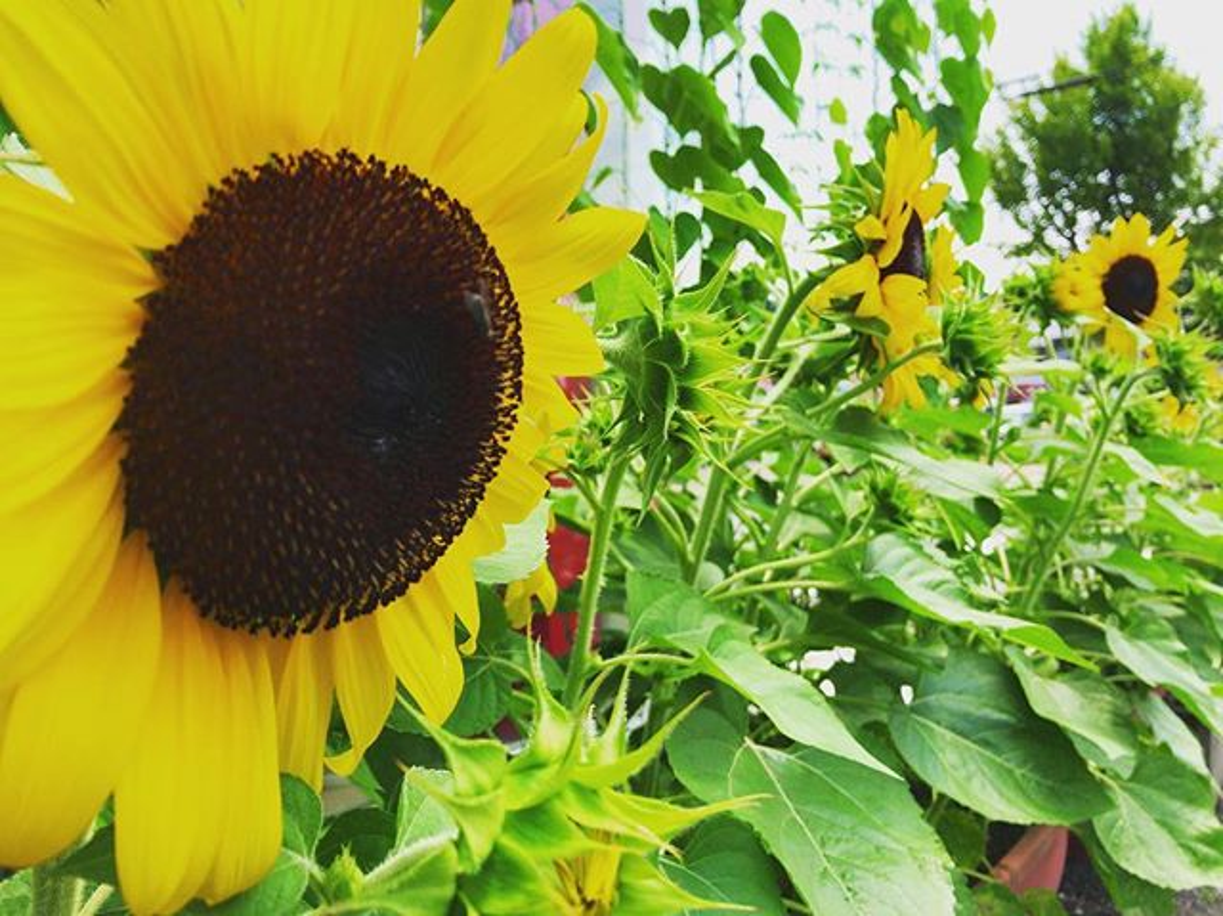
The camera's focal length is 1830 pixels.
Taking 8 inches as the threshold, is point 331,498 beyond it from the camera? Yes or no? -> Yes
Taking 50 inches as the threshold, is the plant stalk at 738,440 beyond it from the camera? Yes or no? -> No
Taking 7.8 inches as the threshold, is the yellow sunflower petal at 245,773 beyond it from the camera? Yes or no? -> Yes
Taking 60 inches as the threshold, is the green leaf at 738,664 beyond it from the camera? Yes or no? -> No
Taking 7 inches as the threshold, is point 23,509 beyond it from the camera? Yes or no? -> Yes
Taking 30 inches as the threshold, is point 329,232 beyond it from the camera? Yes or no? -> No
